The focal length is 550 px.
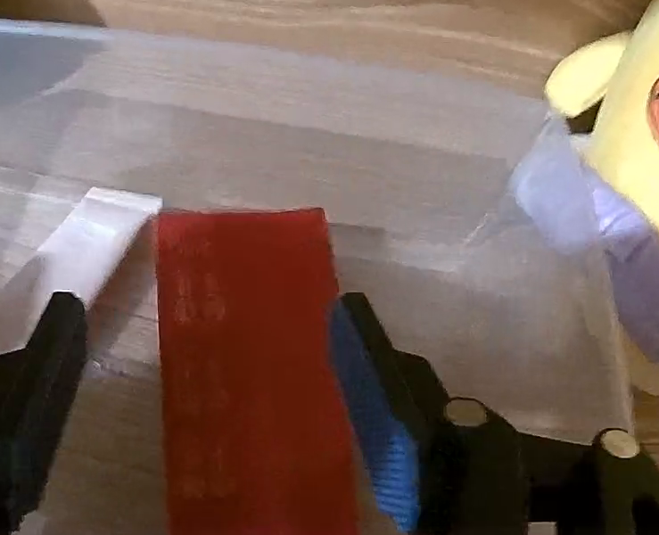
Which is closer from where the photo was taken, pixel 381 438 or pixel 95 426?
pixel 381 438

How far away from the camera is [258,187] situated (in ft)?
0.638

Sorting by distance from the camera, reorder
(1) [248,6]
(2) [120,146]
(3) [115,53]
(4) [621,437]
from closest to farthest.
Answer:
(4) [621,437] → (3) [115,53] → (2) [120,146] → (1) [248,6]

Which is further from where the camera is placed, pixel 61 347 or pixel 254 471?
pixel 254 471

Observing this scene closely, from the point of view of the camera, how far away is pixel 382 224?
210 mm

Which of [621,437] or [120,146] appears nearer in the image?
[621,437]

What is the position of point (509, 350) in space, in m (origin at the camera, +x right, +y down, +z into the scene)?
(0.066, 0.031, 0.191)

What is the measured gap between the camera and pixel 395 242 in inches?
8.43

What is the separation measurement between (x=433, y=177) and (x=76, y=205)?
0.437ft

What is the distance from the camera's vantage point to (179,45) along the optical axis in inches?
5.69

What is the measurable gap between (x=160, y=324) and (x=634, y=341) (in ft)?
0.447

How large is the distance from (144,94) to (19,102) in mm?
49

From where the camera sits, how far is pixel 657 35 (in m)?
0.157

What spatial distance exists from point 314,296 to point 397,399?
0.078 meters

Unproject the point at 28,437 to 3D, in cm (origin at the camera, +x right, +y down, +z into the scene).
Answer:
(-4.3, 2.8, 7.2)

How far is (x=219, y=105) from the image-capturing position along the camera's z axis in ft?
0.534

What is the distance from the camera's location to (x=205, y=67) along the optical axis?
0.492ft

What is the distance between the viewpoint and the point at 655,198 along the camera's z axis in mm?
146

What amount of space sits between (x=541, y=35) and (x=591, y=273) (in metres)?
0.139

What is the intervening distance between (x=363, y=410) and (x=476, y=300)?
11.7cm

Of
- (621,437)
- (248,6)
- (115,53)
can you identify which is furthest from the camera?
(248,6)

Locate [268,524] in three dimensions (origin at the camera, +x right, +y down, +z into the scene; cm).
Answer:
(-1.3, 7.3, 14.3)

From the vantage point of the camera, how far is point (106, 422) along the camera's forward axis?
0.157 metres
